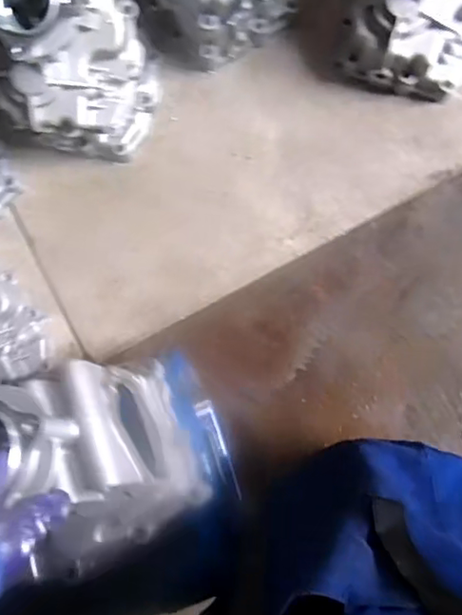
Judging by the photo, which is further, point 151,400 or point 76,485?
point 151,400

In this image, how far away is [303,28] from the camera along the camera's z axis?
0.83 meters

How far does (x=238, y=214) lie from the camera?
854 mm

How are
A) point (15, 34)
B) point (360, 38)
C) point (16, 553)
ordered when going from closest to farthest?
point (16, 553) < point (15, 34) < point (360, 38)

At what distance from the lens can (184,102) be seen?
0.86m

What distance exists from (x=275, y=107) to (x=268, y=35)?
0.10 m

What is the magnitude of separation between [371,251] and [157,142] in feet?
1.14

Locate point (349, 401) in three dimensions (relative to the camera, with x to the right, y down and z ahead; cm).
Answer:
(16.8, 13.5, 85.8)

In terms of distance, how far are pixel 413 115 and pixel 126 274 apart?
1.536 ft

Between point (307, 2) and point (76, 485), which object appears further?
point (307, 2)

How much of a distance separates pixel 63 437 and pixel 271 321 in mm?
469

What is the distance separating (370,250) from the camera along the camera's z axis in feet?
2.81

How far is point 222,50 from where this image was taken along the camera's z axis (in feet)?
2.75

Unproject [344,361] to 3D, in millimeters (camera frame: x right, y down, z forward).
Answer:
(162, 77, 864)

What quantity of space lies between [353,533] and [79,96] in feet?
1.91

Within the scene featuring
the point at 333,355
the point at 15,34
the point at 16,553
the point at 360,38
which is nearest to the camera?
the point at 16,553

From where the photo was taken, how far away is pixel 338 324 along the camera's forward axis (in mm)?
866

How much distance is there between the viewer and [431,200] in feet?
2.77

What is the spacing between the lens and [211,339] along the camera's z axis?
0.86 meters

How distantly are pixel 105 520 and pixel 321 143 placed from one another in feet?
1.96

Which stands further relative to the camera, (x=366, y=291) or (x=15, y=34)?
(x=366, y=291)

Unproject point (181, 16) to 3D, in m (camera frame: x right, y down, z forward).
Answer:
(-0.068, -0.392, 0.786)

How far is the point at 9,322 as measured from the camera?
0.85m
